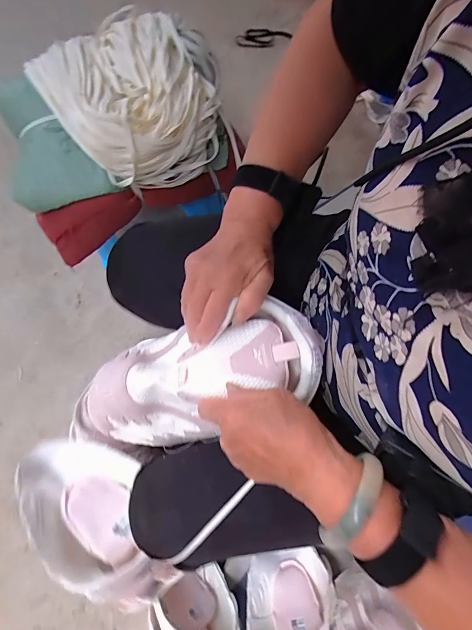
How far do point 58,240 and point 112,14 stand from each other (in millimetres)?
382

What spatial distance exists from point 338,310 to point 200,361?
0.14 meters

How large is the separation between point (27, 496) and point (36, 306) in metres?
0.50

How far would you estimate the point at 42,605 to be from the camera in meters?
0.66

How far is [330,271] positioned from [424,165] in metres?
0.15

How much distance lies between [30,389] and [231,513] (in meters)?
0.69

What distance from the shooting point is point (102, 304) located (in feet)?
2.72

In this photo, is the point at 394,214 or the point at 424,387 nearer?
the point at 424,387

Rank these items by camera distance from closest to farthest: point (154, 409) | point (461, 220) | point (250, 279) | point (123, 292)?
1. point (461, 220)
2. point (250, 279)
3. point (154, 409)
4. point (123, 292)

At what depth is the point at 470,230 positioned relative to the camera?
0.638 ft

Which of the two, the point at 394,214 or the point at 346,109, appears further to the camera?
the point at 346,109

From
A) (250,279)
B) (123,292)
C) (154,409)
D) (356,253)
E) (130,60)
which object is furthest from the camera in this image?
(130,60)

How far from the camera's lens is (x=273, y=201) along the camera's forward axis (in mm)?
322

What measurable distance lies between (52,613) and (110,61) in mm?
988

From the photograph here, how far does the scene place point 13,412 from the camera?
782 mm

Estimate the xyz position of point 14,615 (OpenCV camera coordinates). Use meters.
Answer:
(-0.428, 0.578, 0.661)

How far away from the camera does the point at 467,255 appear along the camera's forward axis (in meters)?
0.19

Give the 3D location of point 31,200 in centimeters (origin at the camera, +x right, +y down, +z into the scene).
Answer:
(-32.9, -18.4, 55.2)

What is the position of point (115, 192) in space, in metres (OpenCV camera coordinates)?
(-0.189, -0.191, 0.536)

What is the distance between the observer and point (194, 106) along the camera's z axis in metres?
0.51

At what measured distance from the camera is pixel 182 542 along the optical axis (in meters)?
0.31

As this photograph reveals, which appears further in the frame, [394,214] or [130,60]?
[130,60]

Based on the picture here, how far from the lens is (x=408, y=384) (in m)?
0.23
